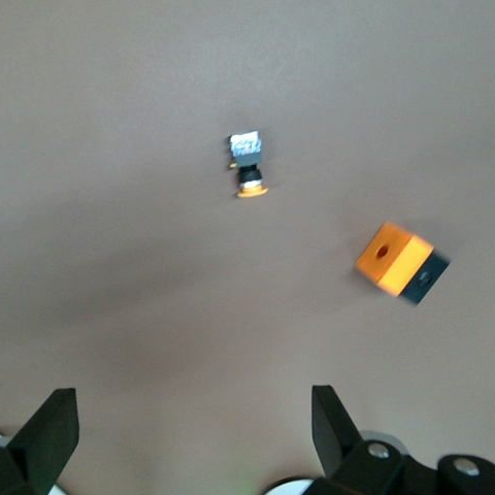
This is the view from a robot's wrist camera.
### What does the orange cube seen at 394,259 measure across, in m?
0.10 meters

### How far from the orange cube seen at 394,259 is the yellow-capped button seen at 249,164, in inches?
8 inches

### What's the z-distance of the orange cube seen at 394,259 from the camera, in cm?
49 centimeters

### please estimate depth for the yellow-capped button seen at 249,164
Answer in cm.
48 centimeters

